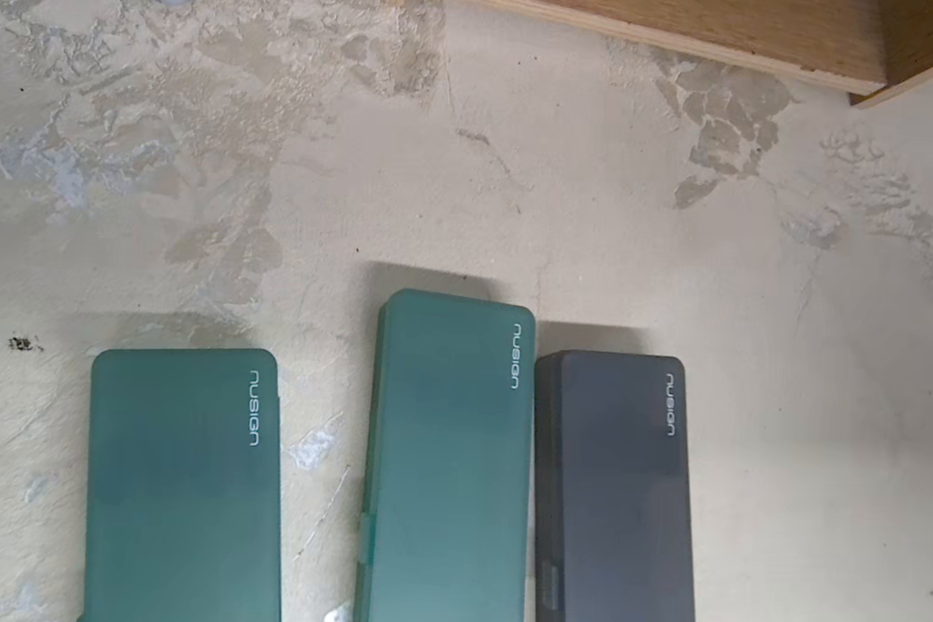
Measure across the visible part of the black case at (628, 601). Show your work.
Physical size ≈ 7.3 cm
Edge pixels: (537, 603), (693, 601)
Size in the image = √((693 − 537)² + (603 − 601)²) = 156 px
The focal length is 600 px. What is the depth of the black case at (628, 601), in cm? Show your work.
Depth = focal length × physical size ÷ size in the image = 600 × 7.3 ÷ 156 = 28.1 cm
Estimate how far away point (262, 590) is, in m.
0.222
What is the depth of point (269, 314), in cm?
26.2
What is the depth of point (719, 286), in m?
0.329
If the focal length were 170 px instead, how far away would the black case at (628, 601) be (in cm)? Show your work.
Depth = focal length × physical size ÷ size in the image = 170 × 7.3 ÷ 156 = 8.0 cm
